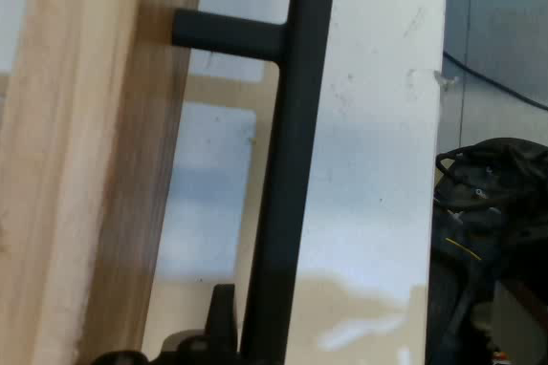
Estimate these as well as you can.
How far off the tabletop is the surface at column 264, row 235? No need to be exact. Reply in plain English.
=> Relative to the tabletop, the height of the surface at column 264, row 235 is 0.07m.
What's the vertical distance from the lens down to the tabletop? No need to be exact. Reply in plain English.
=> The lens's height over the tabletop is 0.26m.
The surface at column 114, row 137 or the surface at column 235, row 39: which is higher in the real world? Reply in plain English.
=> Of the surface at column 114, row 137 and the surface at column 235, row 39, the surface at column 114, row 137 is higher.
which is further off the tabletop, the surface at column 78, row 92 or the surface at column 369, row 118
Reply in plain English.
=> Of the surface at column 78, row 92 and the surface at column 369, row 118, the surface at column 78, row 92 is higher.
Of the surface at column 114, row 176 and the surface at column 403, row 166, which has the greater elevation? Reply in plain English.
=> Of the surface at column 114, row 176 and the surface at column 403, row 166, the surface at column 114, row 176 is higher.
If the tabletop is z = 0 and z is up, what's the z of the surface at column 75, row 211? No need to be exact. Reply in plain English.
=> The surface at column 75, row 211 is 0.11m above the tabletop.
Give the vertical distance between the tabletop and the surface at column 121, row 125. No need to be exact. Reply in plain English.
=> Measured up from the tabletop, the surface at column 121, row 125 is at 0.11m.
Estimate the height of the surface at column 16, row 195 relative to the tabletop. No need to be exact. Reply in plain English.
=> The surface at column 16, row 195 is 0.11m above the tabletop.
